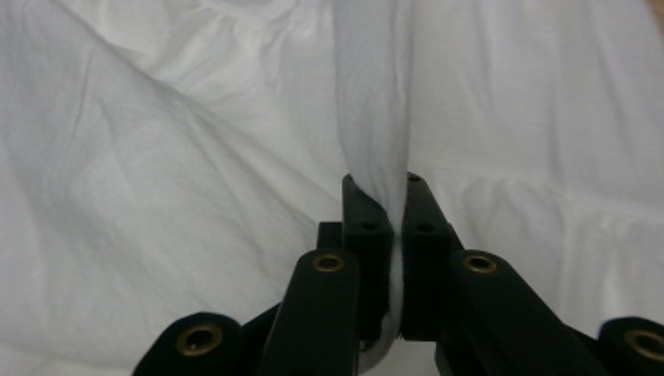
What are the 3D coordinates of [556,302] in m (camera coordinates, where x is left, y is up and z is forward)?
(-0.099, -0.050, 0.170)

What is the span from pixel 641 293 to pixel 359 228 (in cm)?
16.6

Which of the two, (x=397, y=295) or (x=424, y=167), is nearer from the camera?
(x=397, y=295)

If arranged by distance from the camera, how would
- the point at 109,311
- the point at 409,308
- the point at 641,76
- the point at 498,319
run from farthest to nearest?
the point at 641,76 → the point at 109,311 → the point at 409,308 → the point at 498,319

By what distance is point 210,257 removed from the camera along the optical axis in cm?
18.4

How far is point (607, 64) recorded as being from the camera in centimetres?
25.8

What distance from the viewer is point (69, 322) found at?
0.563ft

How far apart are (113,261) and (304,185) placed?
0.097m

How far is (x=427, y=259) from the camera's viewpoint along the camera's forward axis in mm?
78

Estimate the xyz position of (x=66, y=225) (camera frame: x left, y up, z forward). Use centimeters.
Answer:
(13.1, -1.8, 19.7)

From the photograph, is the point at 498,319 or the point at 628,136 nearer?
the point at 498,319

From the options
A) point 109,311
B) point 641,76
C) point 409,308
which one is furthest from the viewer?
point 641,76

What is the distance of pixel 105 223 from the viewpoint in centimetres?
19.0

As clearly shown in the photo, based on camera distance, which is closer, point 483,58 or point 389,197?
point 389,197

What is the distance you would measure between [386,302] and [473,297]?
0.024 m

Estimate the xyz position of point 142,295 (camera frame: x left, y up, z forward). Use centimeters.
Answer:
(8.4, -4.8, 17.7)

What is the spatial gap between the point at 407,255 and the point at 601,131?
0.696 ft

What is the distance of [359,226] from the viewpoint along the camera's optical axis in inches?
3.25

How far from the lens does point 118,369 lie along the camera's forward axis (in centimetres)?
16.3

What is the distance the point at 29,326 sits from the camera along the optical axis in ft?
0.569

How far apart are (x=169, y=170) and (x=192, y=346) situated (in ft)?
0.535

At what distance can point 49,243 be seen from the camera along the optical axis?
19.4 cm

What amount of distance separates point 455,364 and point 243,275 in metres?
0.125
